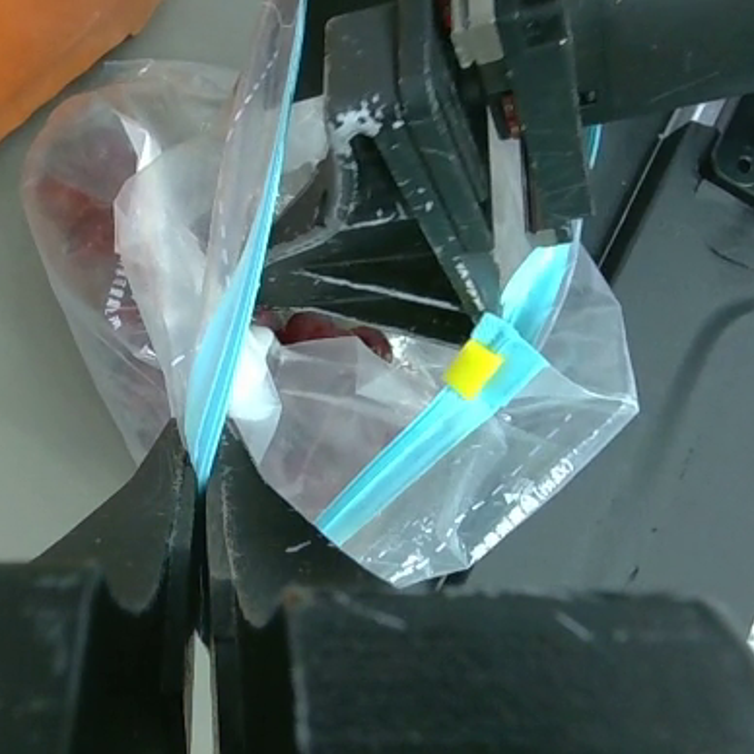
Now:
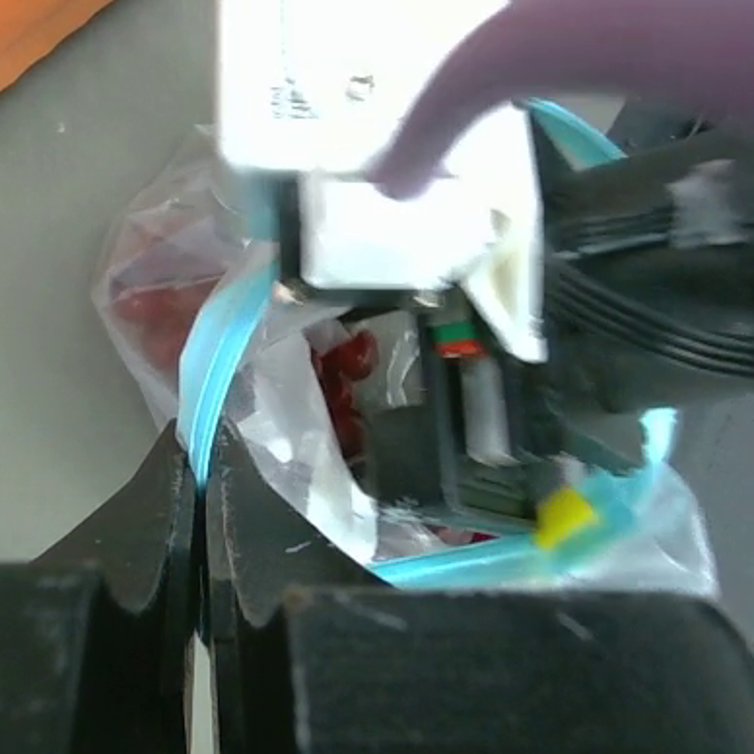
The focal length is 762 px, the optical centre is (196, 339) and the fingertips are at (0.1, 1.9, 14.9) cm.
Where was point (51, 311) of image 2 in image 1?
[31, 366]
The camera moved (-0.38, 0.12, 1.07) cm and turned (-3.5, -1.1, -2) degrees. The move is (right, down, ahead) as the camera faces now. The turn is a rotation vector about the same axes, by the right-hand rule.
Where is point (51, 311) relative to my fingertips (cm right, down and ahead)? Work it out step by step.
Same point in image 1: (31, 366)
Lens distortion: small
Corrected for the turn = (31, 366) rotated by (3.5, 1.1, 2) degrees = (46, 314)
Shift in x = 46 − 51 = -5 px, too small to triangulate
Estimated depth ≈ 30.0 cm
Right of the camera = (x − centre x) × depth ÷ focal length = (51 − 196) × 30.0 ÷ 762 = -5.7 cm
Down from the camera = (y − centre y) × depth ÷ focal length = (311 − 339) × 30.0 ÷ 762 = -1.1 cm
Offset = (right, down, depth) − fingertips = (-5.7, -1.1, 30.0) − (0.1, 1.9, 14.9) = (-5.8, -3.0, 15.1) cm
Is that point where the fingertips would close? no
